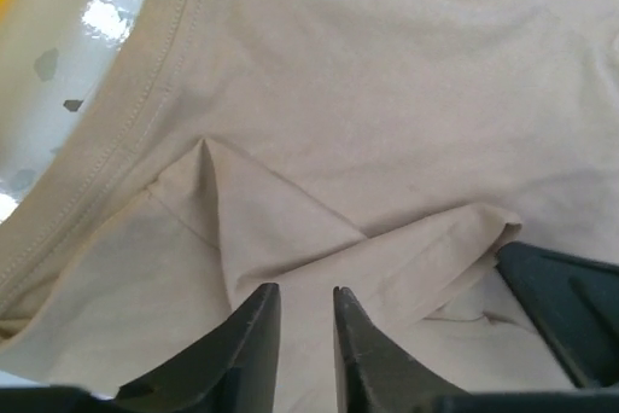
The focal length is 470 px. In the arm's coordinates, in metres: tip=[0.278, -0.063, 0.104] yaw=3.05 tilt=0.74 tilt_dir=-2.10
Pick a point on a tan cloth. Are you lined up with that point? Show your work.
Tan cloth: at (321, 98)
Where the gripper would land if it went straight down: (243, 232)
Gap right in the picture ≈ 0.041 m
Gap up in the picture ≈ 0.067 m
Picture right, in the arm's axes = (cos(yaw), sin(yaw)) = (cos(3.05), sin(3.05)) = (-0.996, 0.091)
Picture up, in the arm's axes = (-sin(yaw), cos(yaw)) = (-0.091, -0.996)
Move = gap right × picture right + gap up × picture up = 0.041 × (-0.996, 0.091) + 0.067 × (-0.091, -0.996) = (-0.047, -0.063) m
Goal = tip + move = (0.278, -0.063) + (-0.047, -0.063) = (0.231, -0.126) m
Length of the move = √((-0.047)² + (-0.063)²) = 0.079 m
Lined up (within 0.02 m)? 0.079 ≥ 0.02, so no
